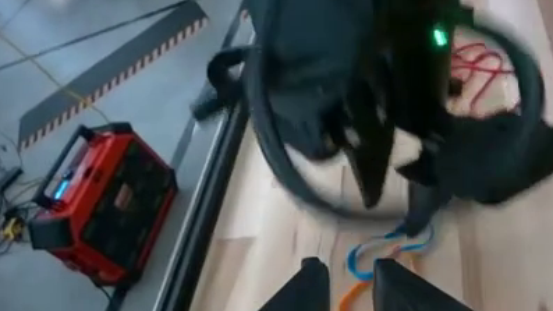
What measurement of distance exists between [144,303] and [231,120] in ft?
4.179

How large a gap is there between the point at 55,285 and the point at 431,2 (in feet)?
6.689

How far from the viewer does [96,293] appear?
1738mm

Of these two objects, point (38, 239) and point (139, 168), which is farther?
point (139, 168)

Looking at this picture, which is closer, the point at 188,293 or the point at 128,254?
the point at 188,293

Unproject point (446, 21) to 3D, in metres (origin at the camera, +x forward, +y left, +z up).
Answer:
(0.226, -0.085, 0.067)

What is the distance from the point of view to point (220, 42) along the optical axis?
8.733ft

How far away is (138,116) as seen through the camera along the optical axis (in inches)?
99.54

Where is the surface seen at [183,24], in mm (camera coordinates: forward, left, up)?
(3074, 599, 842)

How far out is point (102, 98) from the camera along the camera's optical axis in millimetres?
2901

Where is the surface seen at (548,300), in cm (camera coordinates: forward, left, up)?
(25.9, -16.8, -8.9)

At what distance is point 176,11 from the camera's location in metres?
3.284

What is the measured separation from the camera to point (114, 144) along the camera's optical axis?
1.654 meters

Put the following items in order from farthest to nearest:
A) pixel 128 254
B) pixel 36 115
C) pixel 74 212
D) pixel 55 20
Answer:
pixel 55 20
pixel 36 115
pixel 128 254
pixel 74 212

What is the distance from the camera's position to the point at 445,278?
0.299m

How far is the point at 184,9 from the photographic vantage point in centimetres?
325.5

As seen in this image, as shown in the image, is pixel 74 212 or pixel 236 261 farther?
pixel 74 212

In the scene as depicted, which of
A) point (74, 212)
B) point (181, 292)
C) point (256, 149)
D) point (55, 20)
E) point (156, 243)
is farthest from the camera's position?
point (55, 20)

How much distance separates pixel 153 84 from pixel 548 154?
2652 mm

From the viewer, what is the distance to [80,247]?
58.81 inches

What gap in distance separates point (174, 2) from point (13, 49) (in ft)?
6.494

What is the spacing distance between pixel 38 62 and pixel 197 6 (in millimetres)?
1607

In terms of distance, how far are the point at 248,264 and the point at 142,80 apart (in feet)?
8.457
